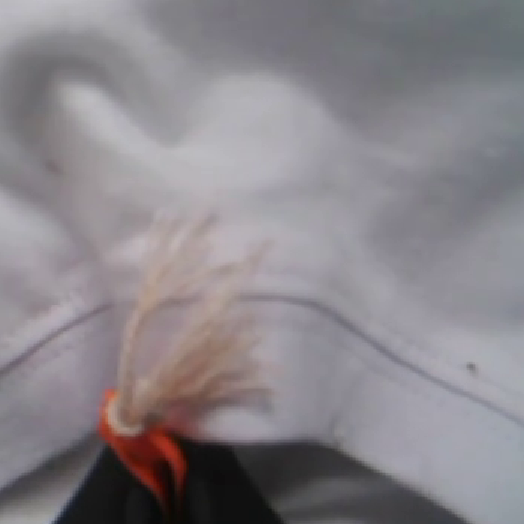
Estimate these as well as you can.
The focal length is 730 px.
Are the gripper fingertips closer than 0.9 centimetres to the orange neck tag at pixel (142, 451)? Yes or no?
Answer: No.
